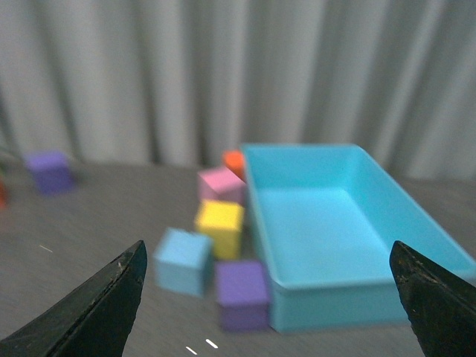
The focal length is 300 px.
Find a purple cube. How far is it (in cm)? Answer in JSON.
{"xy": [243, 297], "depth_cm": 33.1}
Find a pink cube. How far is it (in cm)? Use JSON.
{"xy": [219, 185], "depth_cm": 48.3}
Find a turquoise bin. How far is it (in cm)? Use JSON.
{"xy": [329, 213], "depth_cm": 54.1}
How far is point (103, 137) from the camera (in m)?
0.649
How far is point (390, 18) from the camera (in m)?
0.567
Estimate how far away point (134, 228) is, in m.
0.474
